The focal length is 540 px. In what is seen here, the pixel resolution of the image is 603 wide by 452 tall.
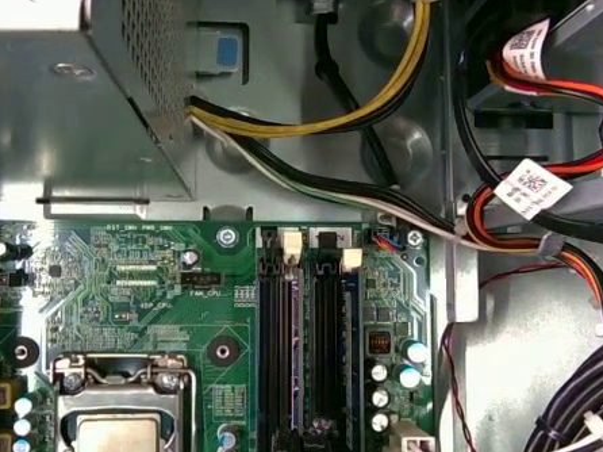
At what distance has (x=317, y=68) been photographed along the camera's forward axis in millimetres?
226

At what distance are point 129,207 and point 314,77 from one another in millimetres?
93

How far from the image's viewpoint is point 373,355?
199 mm

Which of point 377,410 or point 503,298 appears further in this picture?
point 503,298

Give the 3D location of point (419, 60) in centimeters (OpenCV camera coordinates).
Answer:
(3.5, -4.9, 16.3)

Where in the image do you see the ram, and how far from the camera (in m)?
(352, 344), 0.184 m

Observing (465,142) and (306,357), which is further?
(306,357)

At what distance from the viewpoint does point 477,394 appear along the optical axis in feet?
0.738

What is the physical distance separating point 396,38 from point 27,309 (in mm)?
184

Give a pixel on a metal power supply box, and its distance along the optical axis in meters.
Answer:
[0, 87], 0.083 meters

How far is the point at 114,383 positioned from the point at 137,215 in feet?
0.209

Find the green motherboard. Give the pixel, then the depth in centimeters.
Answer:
(149, 276), 20.0 centimeters

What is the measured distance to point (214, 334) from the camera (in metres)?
0.200

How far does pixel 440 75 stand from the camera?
231mm

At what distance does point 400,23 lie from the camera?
0.761ft

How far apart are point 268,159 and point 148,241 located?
0.055m

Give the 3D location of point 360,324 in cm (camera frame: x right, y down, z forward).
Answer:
(1.9, 3.3, 17.9)

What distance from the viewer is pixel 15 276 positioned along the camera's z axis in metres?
0.194

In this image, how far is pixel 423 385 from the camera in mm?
204

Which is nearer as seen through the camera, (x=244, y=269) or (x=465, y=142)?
(x=465, y=142)

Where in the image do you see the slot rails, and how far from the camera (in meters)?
(277, 344), 0.198 meters
